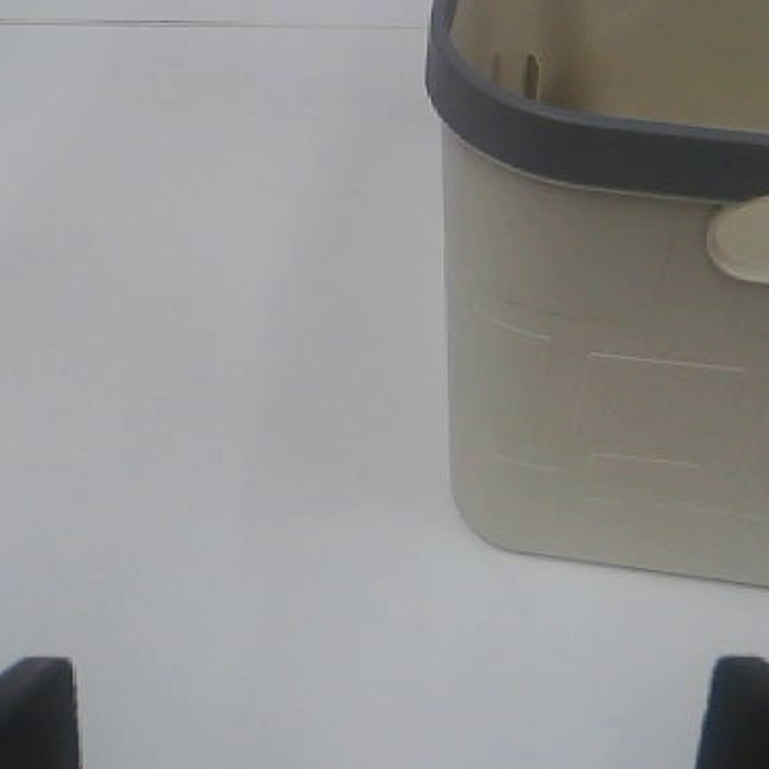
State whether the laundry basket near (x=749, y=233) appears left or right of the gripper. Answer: right
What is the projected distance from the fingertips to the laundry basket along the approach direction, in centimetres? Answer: 16.8 cm
